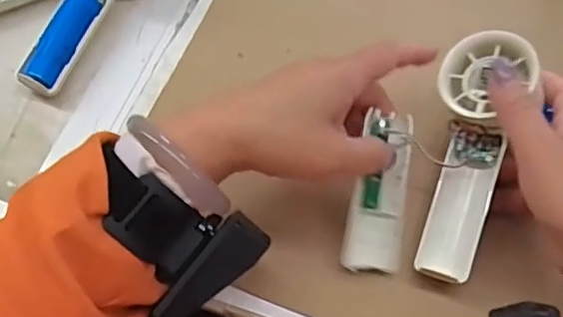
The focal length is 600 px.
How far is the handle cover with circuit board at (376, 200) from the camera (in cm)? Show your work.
Edge pixels: (388, 113), (369, 269)
Actual size: about 9.6 cm
Size in pixels = sqrt((388 - 369)^2 + (269 - 113)^2) = 157 px
Distance = focal length * actual size / size in pixels = 600 * 9.6 / 157 = 36.7 cm
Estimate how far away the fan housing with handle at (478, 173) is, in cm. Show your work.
Edge pixels: (509, 31), (416, 271)
Actual size: about 15.5 cm
Size in pixels = sqrt((509 - 416)^2 + (271 - 31)^2) = 257 px
Distance = focal length * actual size / size in pixels = 600 * 15.5 / 257 = 36.2 cm
